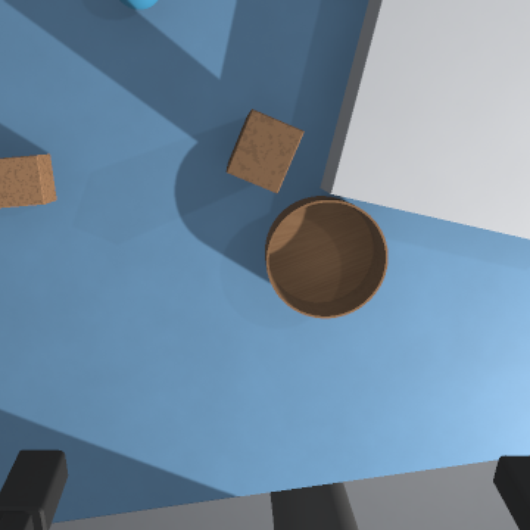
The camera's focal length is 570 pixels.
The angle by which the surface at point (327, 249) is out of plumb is 90 deg.
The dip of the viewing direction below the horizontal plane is 77 deg.
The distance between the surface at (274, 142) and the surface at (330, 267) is 179 mm.
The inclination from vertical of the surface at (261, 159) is 90 deg.
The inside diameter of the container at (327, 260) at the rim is 95 mm.
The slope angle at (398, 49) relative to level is 0 deg.
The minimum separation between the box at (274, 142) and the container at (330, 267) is 30 mm.
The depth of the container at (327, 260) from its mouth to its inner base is 39 mm.
